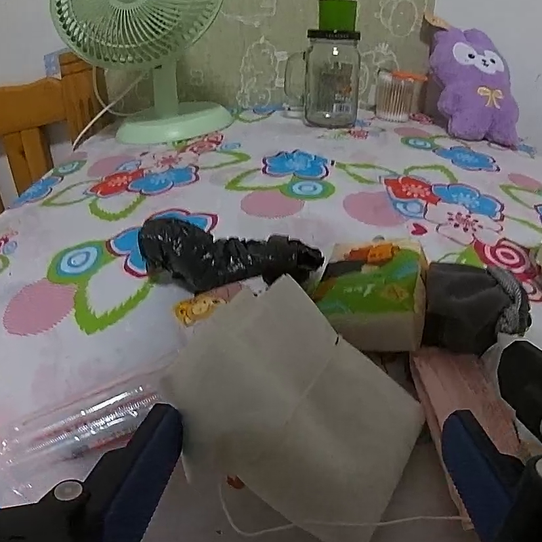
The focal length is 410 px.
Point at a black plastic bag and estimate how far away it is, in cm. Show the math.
Position in the image: (226, 253)
Endpoints: (138, 246), (309, 278)
Apparent size = √((309 − 138)² + (278 − 246)²) = 174 px
Real size ≈ 9.7 cm
Distance = focal length × real size ÷ apparent size = 410 × 9.7 ÷ 174 = 22.9 cm
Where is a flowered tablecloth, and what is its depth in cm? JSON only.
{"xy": [55, 304], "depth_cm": 22.4}
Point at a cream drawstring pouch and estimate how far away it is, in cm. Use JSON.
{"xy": [298, 407], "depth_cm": 12.7}
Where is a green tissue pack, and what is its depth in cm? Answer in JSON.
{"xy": [369, 296], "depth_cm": 19.1}
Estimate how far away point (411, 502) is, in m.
0.141
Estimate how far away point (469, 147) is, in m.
0.501
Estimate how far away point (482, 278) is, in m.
0.193
